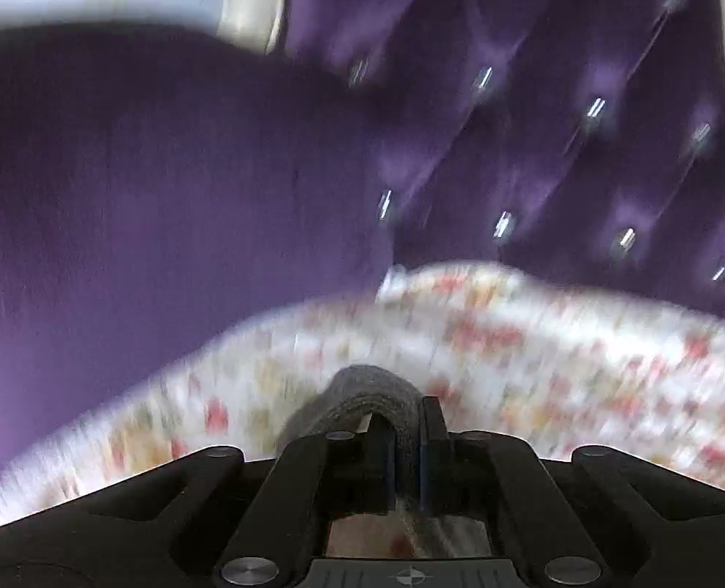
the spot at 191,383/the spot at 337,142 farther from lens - the spot at 337,142
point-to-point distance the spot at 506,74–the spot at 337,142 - 137 millimetres
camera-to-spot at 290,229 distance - 325 millimetres
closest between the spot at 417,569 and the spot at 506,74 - the spot at 417,569
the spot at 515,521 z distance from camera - 70 millimetres
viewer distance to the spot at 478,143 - 392 millimetres
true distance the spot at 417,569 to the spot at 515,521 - 17 millimetres
